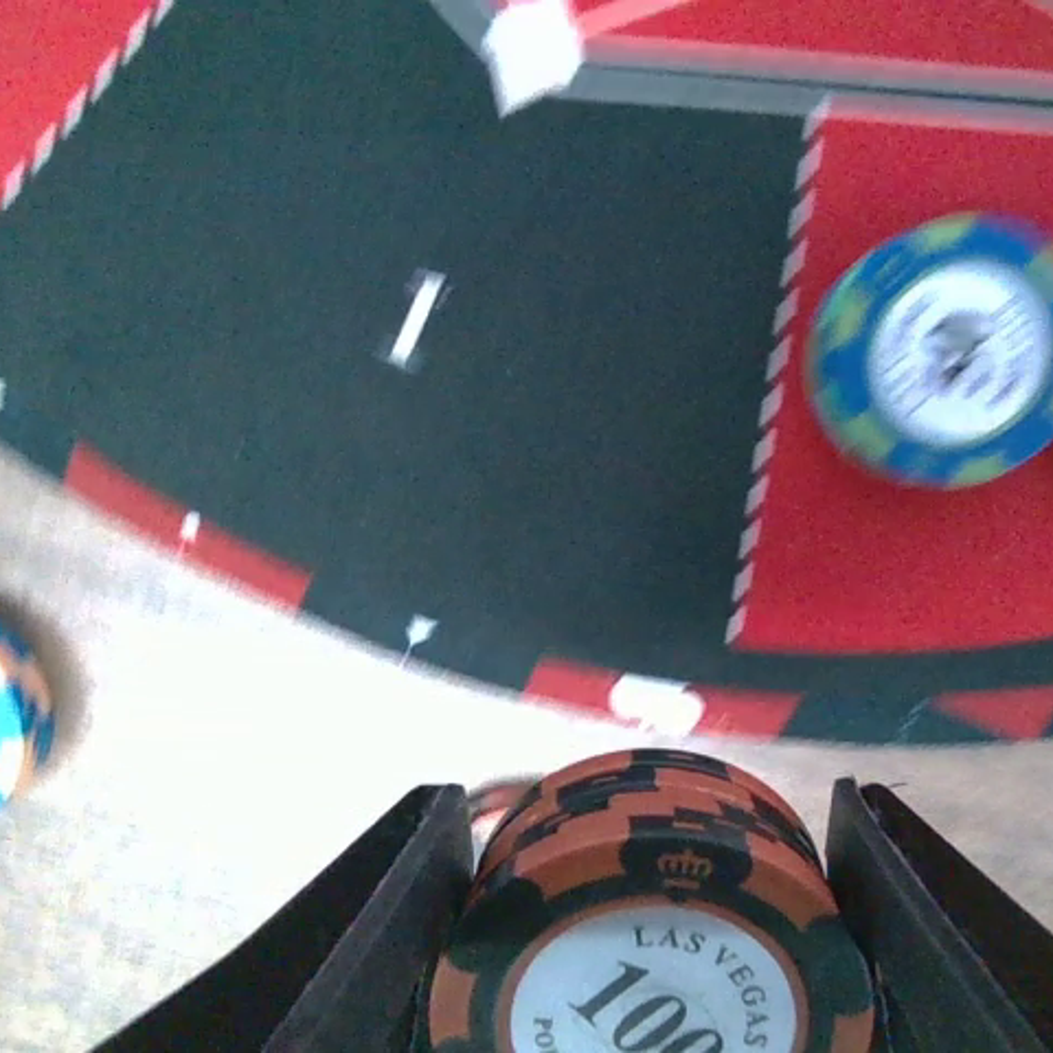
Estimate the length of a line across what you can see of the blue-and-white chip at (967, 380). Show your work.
Actual size ~ 4.0 cm
Endpoints: (897, 240), (1011, 468)
Size in pixels = sqrt((1011 - 897)**2 + (468 - 240)**2) = 255 px
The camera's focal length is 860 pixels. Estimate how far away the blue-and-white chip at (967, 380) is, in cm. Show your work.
Distance from the camera = focal length * actual size / size in pixels = 860 * 4.0 / 255 = 13.5 cm
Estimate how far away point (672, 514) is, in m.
0.14
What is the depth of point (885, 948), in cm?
7.4
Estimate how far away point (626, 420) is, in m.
0.14
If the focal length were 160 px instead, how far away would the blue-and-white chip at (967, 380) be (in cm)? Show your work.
Distance from the camera = focal length * actual size / size in pixels = 160 * 4.0 / 255 = 2.5 cm
